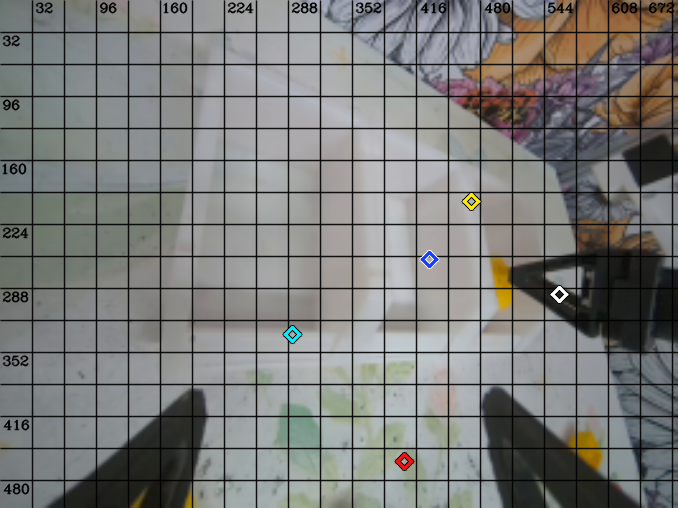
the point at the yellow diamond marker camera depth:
11 inches
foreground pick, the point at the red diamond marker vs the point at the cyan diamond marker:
the point at the cyan diamond marker
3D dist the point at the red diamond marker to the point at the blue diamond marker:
7 inches
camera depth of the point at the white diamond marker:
11 inches
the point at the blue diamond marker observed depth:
12 inches
